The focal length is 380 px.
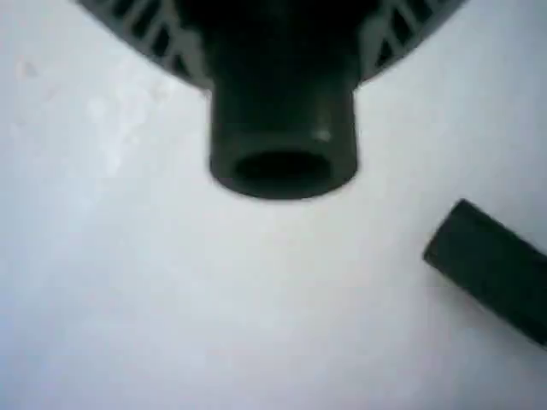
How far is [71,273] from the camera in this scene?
0.249m

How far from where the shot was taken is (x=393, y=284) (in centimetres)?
26.0

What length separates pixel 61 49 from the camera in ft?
0.719

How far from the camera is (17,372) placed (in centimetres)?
26.3

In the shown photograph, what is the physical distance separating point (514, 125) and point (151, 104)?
220 mm

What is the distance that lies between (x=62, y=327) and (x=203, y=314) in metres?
0.094

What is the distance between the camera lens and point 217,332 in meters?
0.263

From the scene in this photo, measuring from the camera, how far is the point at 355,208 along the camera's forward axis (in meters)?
0.247

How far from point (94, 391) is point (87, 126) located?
0.599ft

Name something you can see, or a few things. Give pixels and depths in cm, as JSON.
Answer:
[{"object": "black sleeve", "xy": [283, 141], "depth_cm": 4.9}]

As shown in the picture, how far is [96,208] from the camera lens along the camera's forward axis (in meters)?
0.240

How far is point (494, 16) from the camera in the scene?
222 mm

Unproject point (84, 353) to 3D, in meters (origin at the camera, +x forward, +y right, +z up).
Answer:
(0.263, -0.135, -0.100)

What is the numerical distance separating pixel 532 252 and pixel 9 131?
0.305 m

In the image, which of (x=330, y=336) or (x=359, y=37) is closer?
(x=359, y=37)

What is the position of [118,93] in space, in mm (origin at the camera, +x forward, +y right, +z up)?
(225, -96, 65)
